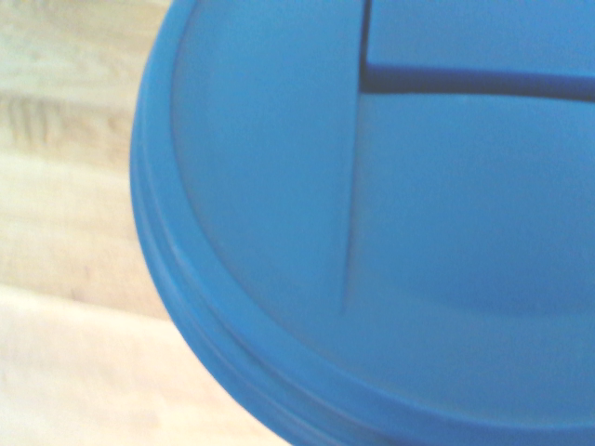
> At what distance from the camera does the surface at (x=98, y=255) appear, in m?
0.389 m, roughly.
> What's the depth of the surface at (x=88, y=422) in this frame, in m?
The surface at (x=88, y=422) sits about 0.353 m away.
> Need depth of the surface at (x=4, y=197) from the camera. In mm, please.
I'd say 403 mm.
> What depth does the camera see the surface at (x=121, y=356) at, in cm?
Roughly 36.8 cm.
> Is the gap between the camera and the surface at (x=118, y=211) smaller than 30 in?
Yes.
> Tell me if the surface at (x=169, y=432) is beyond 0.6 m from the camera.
No.
